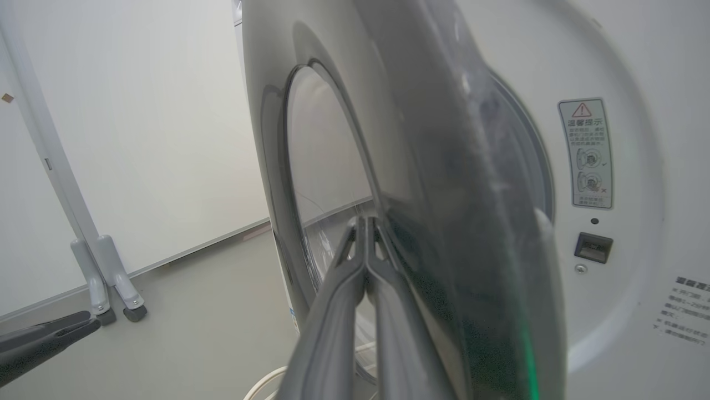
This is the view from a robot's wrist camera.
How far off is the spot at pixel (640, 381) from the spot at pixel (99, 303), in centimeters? 124.8 cm
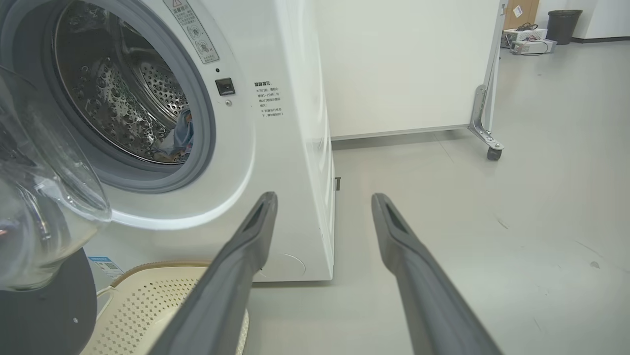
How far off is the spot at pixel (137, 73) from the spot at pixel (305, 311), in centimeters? 70.5 cm
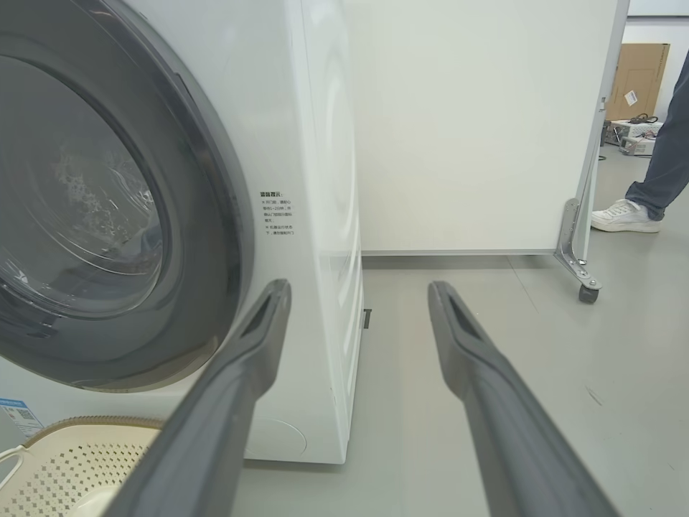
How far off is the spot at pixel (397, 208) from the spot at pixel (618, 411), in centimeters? 62.8 cm
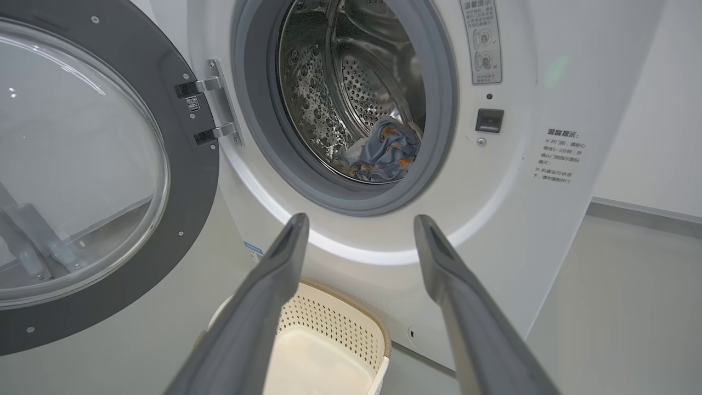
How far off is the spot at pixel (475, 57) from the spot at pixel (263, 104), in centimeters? 29.7 cm
